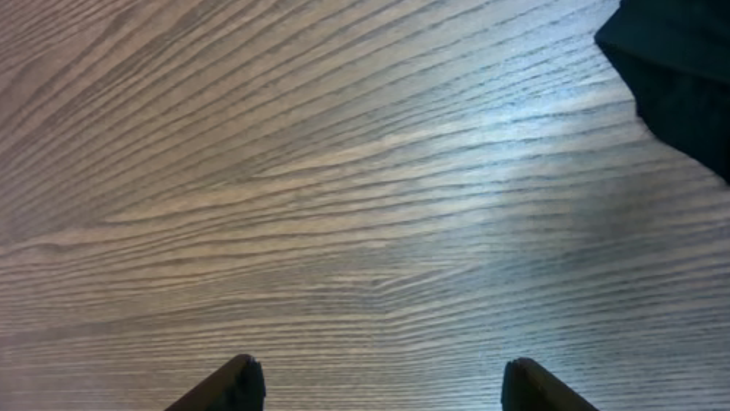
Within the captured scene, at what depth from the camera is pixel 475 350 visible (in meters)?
0.243

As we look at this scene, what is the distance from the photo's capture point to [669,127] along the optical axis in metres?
0.188

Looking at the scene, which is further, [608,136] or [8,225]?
[8,225]

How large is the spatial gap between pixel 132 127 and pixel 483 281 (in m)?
0.241

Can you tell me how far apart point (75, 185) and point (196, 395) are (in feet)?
1.074

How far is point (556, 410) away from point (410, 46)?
194 mm

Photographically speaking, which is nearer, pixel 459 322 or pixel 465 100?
pixel 465 100

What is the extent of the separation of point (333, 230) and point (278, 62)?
9.7cm

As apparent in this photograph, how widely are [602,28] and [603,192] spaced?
0.069 metres

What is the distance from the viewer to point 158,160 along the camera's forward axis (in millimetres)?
308

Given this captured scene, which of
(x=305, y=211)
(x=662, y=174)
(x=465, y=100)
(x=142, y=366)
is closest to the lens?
(x=662, y=174)

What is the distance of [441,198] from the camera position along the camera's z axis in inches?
9.32

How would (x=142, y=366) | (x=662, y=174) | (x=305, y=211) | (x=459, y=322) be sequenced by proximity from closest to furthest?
(x=662, y=174) → (x=459, y=322) → (x=305, y=211) → (x=142, y=366)

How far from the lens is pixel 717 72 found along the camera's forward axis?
6.51 inches

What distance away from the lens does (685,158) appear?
19.1 cm

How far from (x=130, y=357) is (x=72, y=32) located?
0.755 ft

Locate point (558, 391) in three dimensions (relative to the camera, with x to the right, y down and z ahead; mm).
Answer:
(31, 30, 74)

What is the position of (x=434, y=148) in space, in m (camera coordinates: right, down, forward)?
(0.035, -0.028, 0.234)

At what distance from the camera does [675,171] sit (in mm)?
194

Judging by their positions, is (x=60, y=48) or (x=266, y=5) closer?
(x=266, y=5)

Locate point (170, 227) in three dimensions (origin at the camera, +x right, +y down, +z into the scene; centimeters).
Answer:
(-12.7, 1.4, 31.4)

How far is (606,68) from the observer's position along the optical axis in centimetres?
19.7

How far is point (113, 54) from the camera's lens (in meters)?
0.308
